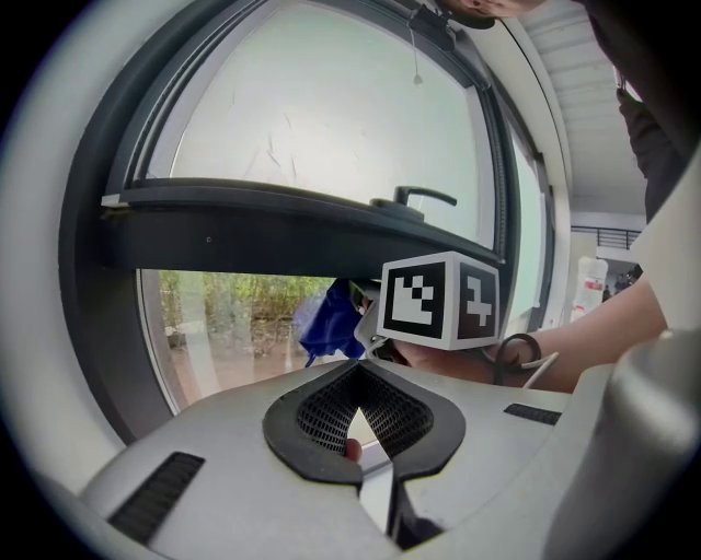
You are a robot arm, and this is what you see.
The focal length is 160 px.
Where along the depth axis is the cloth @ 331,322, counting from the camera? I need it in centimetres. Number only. 26.2
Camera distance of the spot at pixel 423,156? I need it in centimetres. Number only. 32.0
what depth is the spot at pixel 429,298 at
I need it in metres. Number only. 0.101
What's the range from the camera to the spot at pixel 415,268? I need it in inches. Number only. 4.5
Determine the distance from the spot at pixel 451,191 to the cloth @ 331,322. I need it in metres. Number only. 0.443
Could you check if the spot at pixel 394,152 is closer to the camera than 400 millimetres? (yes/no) Yes
